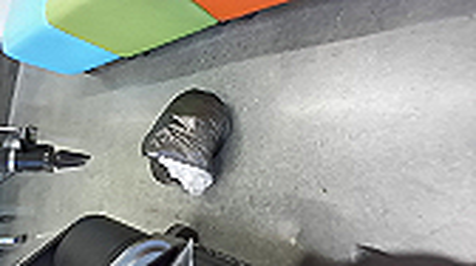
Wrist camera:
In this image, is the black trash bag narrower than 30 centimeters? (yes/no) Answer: yes
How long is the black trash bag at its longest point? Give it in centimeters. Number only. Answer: 34.2
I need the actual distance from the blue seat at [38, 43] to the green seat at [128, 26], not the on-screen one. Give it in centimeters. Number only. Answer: 51.5
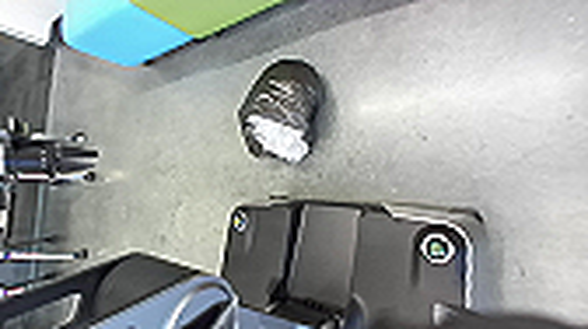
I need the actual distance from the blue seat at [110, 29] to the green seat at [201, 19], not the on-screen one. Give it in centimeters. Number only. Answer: 42.2
